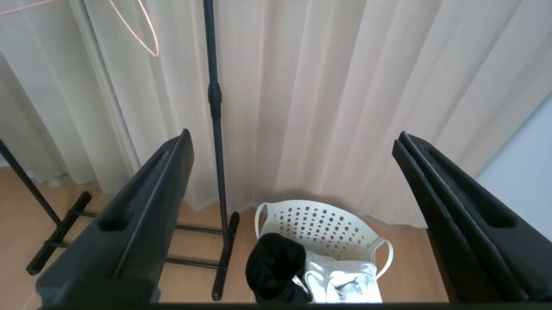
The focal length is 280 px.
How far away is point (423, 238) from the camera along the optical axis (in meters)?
1.43

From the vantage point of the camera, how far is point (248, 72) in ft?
3.02

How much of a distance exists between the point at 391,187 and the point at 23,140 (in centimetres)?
168.0

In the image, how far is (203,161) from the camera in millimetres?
1259

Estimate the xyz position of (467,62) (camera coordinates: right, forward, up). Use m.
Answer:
(0.563, 0.817, 0.273)

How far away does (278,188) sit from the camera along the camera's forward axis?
4.269 ft

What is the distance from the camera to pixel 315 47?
0.83 metres

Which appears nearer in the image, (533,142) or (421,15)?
(421,15)

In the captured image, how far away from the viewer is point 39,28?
33.26 inches

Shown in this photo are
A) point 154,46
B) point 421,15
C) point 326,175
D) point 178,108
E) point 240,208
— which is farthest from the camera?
point 240,208

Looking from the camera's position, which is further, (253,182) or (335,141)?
(253,182)

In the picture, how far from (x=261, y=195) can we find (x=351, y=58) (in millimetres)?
796

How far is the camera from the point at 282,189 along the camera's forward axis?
1324 millimetres

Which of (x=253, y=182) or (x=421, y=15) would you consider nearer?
(x=421, y=15)

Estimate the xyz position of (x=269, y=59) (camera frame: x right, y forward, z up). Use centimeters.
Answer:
(-2.0, 89.3, 30.4)

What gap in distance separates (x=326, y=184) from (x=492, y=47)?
0.76 metres

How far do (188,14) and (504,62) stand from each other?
93.0cm

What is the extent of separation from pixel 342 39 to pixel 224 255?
0.97m

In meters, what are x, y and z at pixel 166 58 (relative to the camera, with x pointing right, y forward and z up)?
(-0.349, 0.885, 0.309)

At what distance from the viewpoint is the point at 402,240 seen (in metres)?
1.42

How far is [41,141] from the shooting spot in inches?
50.62

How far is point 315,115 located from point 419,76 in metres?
0.36

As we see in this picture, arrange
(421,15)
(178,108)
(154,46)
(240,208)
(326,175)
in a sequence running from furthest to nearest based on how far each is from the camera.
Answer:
(240,208)
(326,175)
(178,108)
(154,46)
(421,15)
